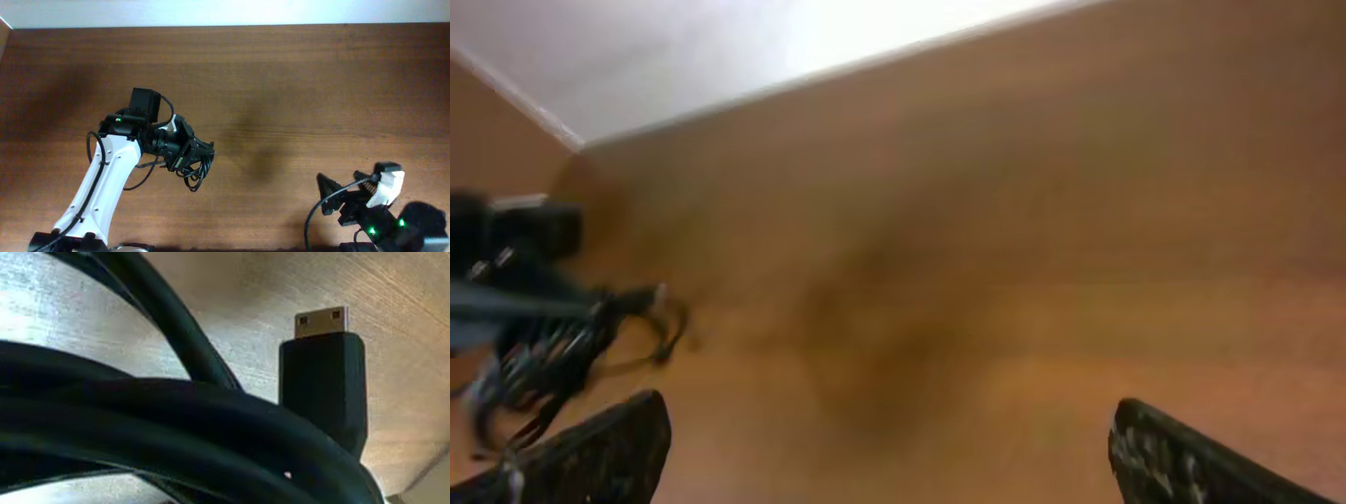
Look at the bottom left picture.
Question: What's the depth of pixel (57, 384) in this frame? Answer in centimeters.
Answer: 8.0cm.

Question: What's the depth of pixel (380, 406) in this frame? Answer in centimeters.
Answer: 52.4cm.

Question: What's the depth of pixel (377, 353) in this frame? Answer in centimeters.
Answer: 43.3cm.

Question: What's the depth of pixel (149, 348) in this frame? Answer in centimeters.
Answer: 28.6cm.

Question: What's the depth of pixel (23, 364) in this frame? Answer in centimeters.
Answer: 7.9cm.

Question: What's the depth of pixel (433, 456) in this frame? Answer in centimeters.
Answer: 84.3cm.

